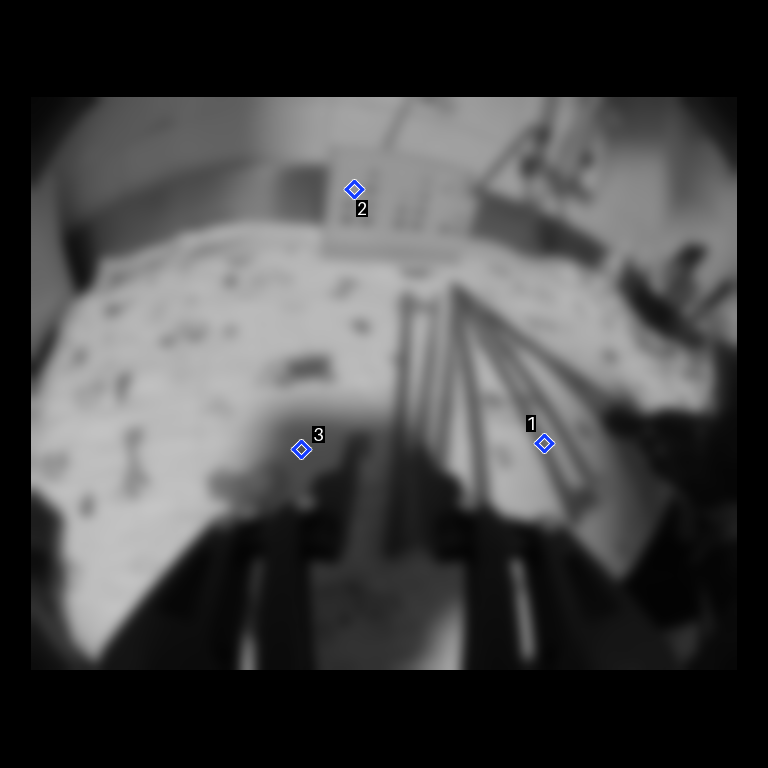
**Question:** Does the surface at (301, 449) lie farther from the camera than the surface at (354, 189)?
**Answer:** Nope.

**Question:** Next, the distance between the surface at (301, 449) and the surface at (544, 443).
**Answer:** Around 6.4in.

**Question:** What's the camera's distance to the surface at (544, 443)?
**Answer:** Around 6.6in.

